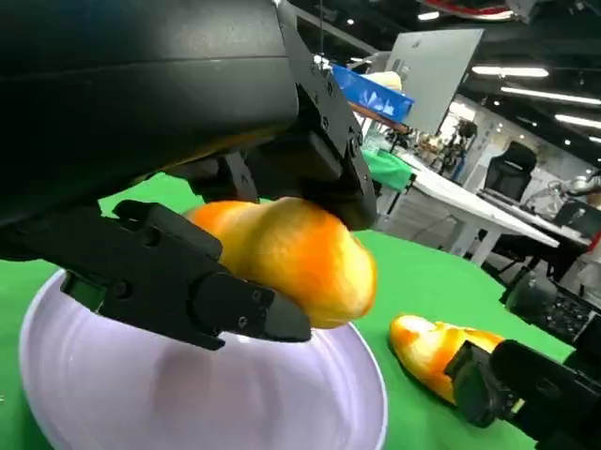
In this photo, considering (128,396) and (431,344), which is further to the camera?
(431,344)

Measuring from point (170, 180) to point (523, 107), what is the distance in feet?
19.756

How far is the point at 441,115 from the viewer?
124.1 centimetres

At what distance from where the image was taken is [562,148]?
17.448 feet

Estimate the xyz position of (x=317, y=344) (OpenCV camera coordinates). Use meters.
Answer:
(0.009, 0.086, 0.267)

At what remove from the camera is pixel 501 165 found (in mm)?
3103

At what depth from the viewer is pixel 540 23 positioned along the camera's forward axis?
4567 mm

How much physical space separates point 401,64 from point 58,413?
161.6cm

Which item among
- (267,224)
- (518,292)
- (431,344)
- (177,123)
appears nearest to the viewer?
(177,123)

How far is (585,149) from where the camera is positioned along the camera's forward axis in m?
5.203

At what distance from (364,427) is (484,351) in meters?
0.084

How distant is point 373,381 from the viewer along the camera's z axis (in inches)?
9.17

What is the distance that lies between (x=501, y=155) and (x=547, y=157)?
9.640 ft

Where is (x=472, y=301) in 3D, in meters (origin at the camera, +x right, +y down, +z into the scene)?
(0.231, 0.104, 0.508)

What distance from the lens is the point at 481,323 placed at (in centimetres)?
44.2

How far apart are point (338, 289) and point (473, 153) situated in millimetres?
5871

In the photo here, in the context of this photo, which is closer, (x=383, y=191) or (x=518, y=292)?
(x=518, y=292)

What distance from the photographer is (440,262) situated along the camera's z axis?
0.635 metres

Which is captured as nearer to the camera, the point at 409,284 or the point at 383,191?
the point at 409,284

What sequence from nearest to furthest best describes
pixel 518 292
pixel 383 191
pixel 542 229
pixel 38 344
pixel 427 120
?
1. pixel 38 344
2. pixel 518 292
3. pixel 383 191
4. pixel 427 120
5. pixel 542 229

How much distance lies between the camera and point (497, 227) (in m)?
1.142

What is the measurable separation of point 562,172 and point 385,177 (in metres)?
5.637

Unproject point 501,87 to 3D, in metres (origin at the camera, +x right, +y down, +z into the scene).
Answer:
(2.780, -1.979, 5.194)
